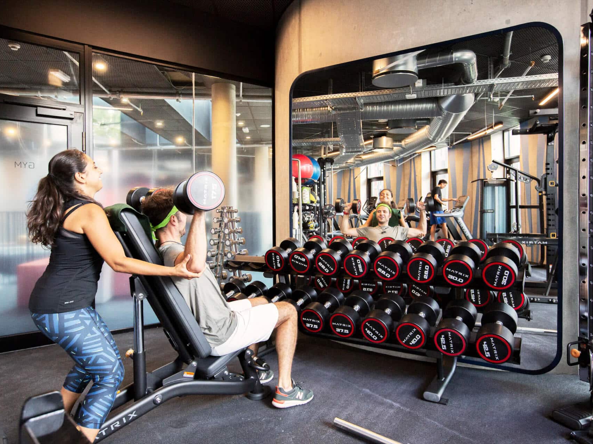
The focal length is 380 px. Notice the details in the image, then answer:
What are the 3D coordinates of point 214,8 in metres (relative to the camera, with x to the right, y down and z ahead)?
(-0.72, -1.89, 3.37)

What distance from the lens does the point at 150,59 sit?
323cm

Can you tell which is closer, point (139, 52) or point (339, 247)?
point (339, 247)

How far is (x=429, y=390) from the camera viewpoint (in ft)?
6.79

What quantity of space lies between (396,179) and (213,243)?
1.64m

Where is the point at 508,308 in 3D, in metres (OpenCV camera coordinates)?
(1.16, 0.47, 2.08)

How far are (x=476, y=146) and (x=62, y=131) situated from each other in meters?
3.24

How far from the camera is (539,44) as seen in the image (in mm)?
2368

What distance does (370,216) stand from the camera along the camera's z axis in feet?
10.6

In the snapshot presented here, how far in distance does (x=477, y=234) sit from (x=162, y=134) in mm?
2902

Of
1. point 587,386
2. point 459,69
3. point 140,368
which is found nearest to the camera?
point 140,368

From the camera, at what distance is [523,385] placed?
7.34 ft

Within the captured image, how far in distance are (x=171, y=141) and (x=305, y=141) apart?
128cm

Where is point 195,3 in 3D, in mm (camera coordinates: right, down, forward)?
(-874, -1893, 3313)

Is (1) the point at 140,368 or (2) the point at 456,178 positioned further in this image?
(2) the point at 456,178

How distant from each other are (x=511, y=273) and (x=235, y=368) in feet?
5.87

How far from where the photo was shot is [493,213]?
3469mm

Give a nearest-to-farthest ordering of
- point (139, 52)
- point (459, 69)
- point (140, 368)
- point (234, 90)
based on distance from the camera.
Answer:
1. point (140, 368)
2. point (459, 69)
3. point (139, 52)
4. point (234, 90)

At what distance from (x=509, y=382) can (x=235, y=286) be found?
1.86 metres

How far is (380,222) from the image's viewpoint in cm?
314

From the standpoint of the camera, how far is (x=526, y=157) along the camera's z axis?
3513 millimetres

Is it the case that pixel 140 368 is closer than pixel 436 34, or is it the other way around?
pixel 140 368

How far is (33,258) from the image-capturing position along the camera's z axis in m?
3.00
